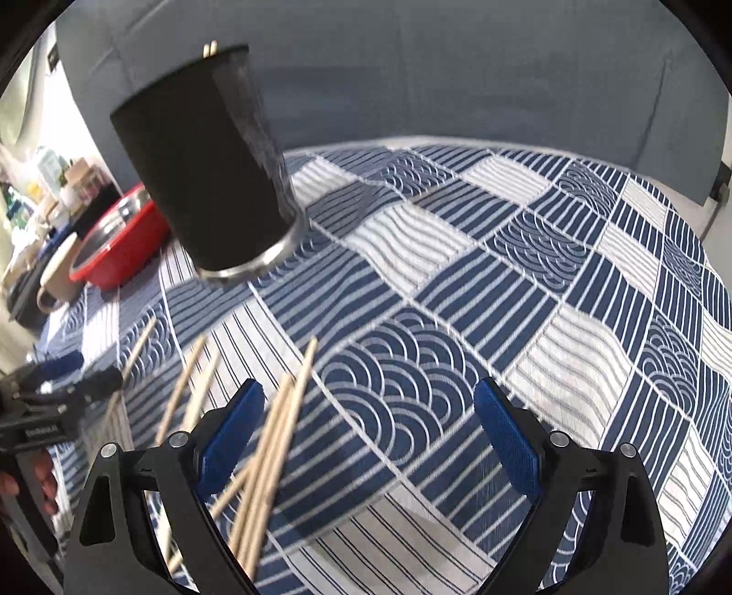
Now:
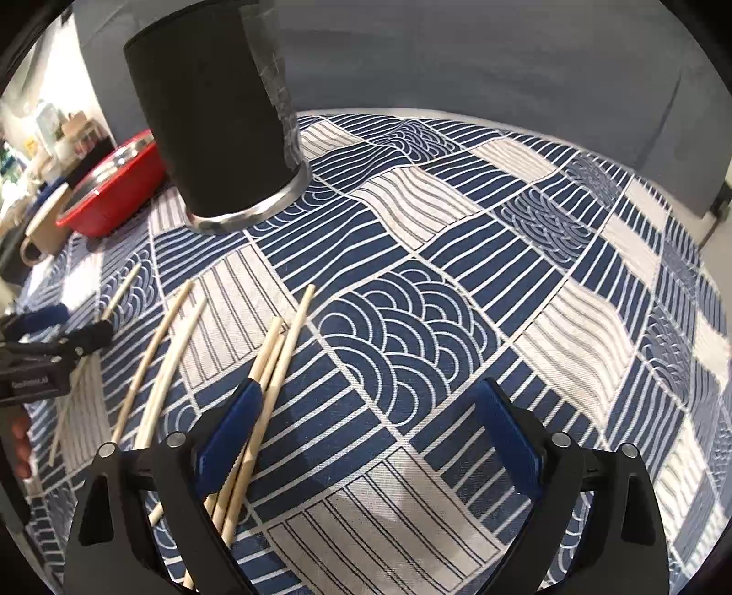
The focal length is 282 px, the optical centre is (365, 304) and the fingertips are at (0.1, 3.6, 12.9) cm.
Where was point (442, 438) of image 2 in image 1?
[437, 473]
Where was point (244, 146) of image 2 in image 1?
[238, 207]
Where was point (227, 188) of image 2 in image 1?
[228, 244]
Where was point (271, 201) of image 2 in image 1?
[272, 252]
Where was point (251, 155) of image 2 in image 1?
[247, 214]
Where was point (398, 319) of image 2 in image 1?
[395, 367]
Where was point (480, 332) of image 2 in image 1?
[472, 372]
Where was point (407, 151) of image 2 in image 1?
[399, 187]
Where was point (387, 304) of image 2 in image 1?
[384, 353]
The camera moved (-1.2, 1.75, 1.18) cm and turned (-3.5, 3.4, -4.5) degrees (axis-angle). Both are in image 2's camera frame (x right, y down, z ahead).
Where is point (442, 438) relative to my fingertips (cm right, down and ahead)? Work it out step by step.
Same point in image 1: (437, 473)
Lens distortion: significant, but it mostly cancels in the depth
Without the rotation = (437, 473) rotated by (3.5, -3.4, 4.5) degrees = (405, 453)
Shift in x = 405 - 442 = -37 px
Pixels from centre = 405 - 365 = 40 px
Depth = (focal length * move right - pixels from centre * move ahead) / shift = (282 * (-1.2) - 40 * 1.18) / (-37) = (-338.4 - 47.2) / (-37) = -385.6 / (-37) = 10.4 cm
Right of the camera ~ 3.2 cm
Down from the camera ~ 5.5 cm
From the fingertips = (right, down, depth) - fingertips = (3.2, 5.5, 10.4) - (0.1, 3.6, 12.9) = (3.1, 1.9, -2.5) cm
Would closing now pinch that exact spot? maybe
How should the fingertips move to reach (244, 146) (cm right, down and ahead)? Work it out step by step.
Same point in image 1: (238, 207)
Lens distortion: too large to triangulate
Depth ~ 14.5 cm
Right of the camera ~ -7.6 cm
Down from the camera ~ -9.9 cm
From the fingertips = (right, down, depth) - fingertips = (-7.6, -9.9, 14.5) - (0.1, 3.6, 12.9) = (-7.7, -13.5, 1.6) cm
Would closing now pinch that exact spot? no
